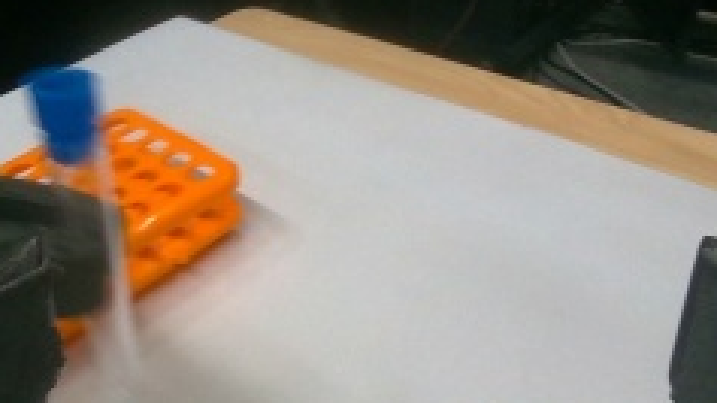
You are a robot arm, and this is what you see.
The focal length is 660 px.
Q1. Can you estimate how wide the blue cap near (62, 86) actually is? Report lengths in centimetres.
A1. 1.3

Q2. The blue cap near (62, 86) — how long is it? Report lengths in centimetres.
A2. 2.2

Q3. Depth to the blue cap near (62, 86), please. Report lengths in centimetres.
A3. 15.5

